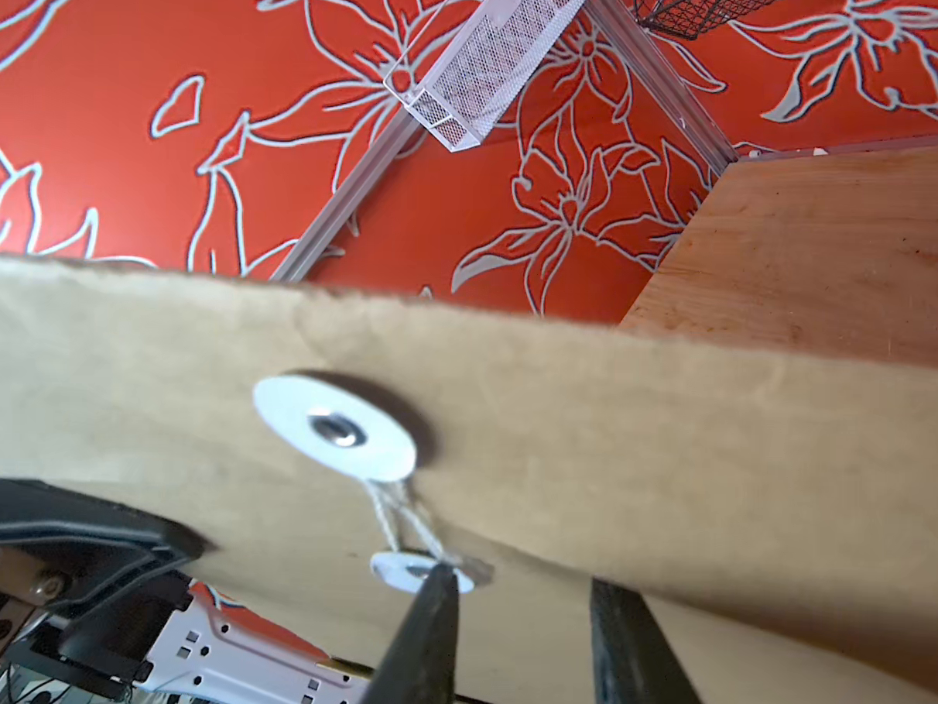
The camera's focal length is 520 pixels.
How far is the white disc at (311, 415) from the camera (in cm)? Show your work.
Physical size ≈ 2.5 cm
Edge pixels: (254, 387), (414, 467)
Size in the image = √((414 - 254)² + (467 - 387)²) = 179 px
Distance = focal length · physical size / size in the image = 520 · 2.5 / 179 = 7.3 cm
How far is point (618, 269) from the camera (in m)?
0.857
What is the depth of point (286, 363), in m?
0.070
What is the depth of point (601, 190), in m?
0.826
